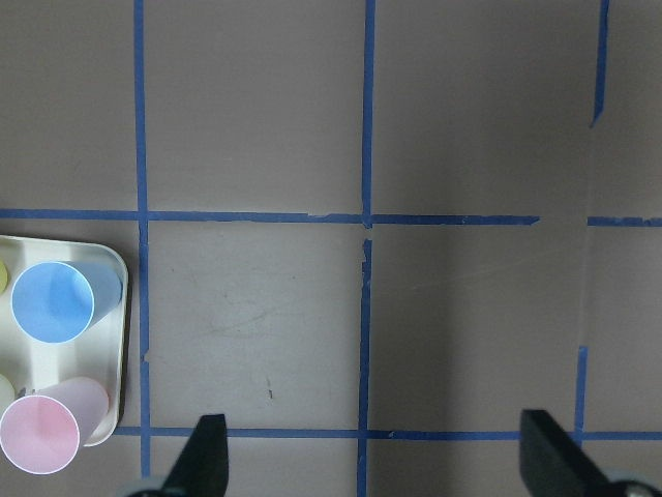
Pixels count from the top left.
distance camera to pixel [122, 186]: 0.512 meters.
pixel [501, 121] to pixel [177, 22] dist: 0.354 meters.
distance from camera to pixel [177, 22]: 0.498 meters.
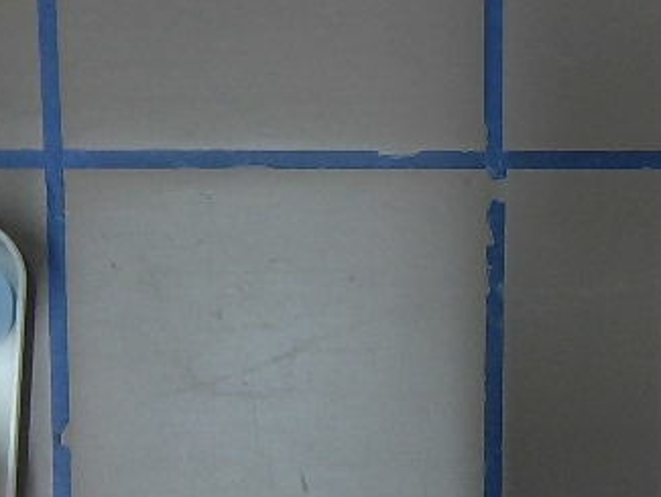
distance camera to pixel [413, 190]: 0.511 meters.
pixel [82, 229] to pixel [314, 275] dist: 0.129 meters.
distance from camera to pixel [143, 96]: 0.520 meters.
